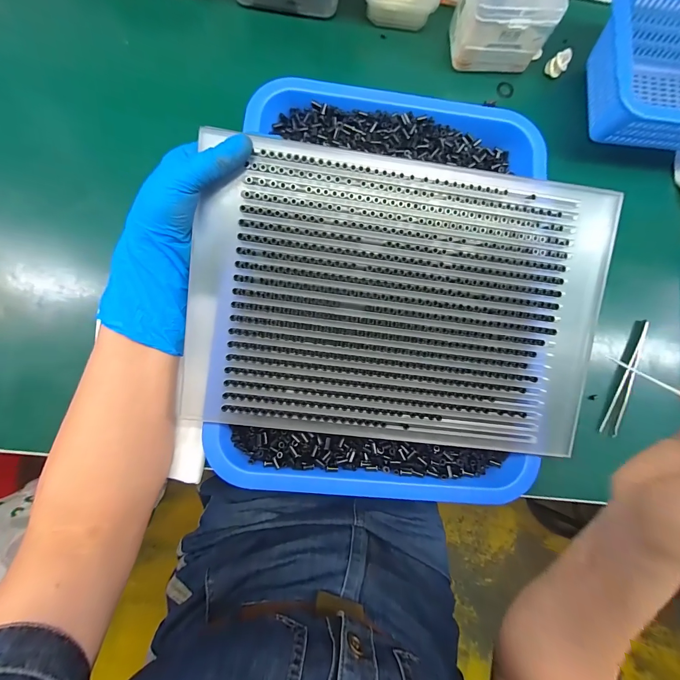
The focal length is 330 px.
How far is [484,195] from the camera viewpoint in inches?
10.48

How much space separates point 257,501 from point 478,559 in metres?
1.04

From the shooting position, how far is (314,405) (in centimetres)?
27.5

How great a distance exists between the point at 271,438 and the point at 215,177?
8.39 inches

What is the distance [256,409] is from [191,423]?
77 mm

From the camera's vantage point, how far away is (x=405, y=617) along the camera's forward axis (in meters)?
0.34

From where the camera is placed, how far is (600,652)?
24.9 cm

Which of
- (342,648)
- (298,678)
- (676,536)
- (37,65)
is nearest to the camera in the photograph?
(676,536)

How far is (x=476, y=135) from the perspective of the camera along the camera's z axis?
1.149 feet

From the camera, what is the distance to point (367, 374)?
0.903 ft

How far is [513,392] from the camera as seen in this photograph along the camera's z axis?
28.5 cm

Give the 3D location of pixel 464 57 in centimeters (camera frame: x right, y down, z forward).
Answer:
(13.5, -30.6, 35.9)

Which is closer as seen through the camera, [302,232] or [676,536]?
[676,536]

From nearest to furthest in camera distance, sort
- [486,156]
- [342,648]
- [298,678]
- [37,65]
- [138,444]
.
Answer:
1. [298,678]
2. [342,648]
3. [138,444]
4. [486,156]
5. [37,65]

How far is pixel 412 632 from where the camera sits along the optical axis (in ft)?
1.08

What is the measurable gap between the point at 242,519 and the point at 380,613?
179 mm

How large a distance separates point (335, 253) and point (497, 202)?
5.42 inches

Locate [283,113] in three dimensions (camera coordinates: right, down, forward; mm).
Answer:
(-58, -232, 340)

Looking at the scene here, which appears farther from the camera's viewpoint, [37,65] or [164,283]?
[37,65]

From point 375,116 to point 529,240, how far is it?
0.20 m

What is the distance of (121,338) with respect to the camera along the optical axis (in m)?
0.25

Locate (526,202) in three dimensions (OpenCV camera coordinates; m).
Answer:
(0.153, -0.112, 0.271)
